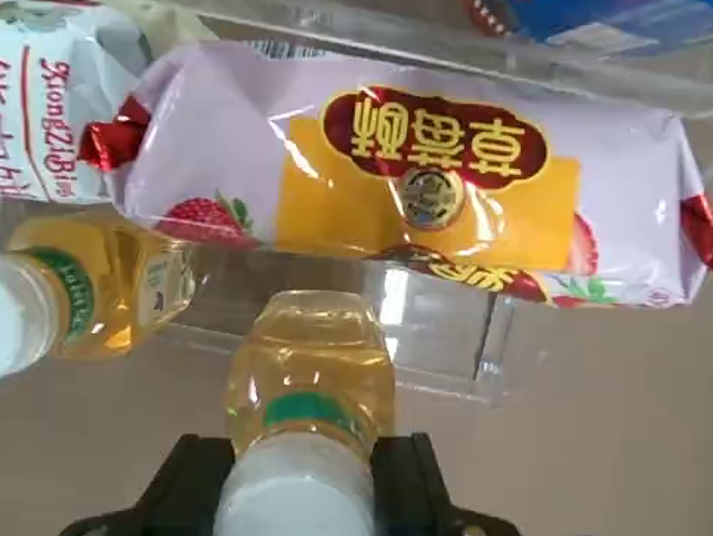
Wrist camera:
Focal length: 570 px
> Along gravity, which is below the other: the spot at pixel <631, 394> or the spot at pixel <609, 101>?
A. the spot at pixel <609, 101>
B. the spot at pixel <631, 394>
B
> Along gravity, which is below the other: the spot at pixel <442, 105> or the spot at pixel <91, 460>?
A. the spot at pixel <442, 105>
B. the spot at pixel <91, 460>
B
